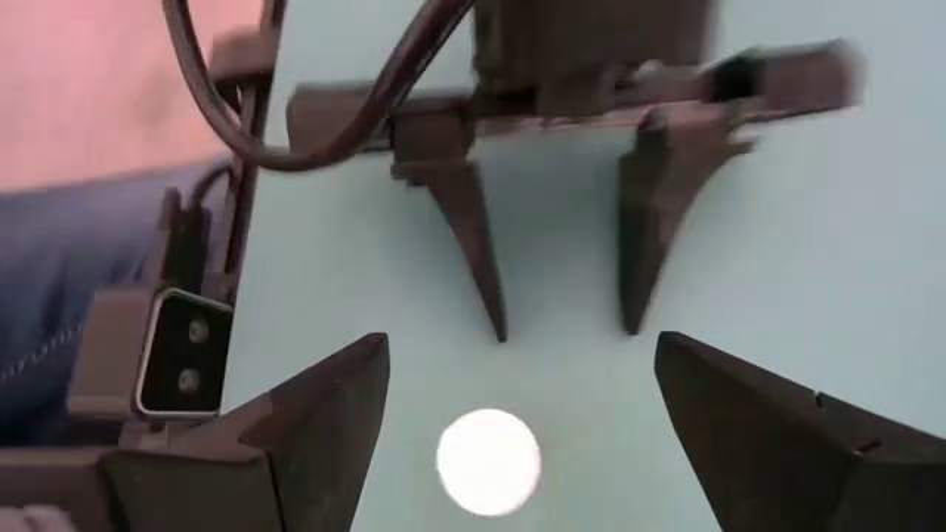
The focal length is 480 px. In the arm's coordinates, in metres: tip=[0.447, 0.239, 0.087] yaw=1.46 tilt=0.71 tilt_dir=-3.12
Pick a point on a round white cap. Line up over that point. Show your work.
Round white cap: at (488, 458)
Spot straight below the gripper: (526, 386)
Offset right in the image ≈ -0.009 m
Offset up in the image ≈ -0.024 m
Image right, in the arm's axes = (cos(yaw), sin(yaw)) = (cos(1.46), sin(1.46)) = (0.111, 0.994)
Image up, in the arm's axes = (-sin(yaw), cos(yaw)) = (-0.994, 0.111)
Move = offset right × image right + offset up × image up = -0.009 × (0.111, 0.994) + (-0.024) × (-0.994, 0.111) = (0.023, -0.012) m
Target = tip + move = (0.447, 0.239) + (0.023, -0.012) = (0.470, 0.227) m
Length of the move = √(0.023² + (-0.012)²) = 0.026 m
Lined up to begin with (within 0.02 m)? 0.026 ≥ 0.02, so no
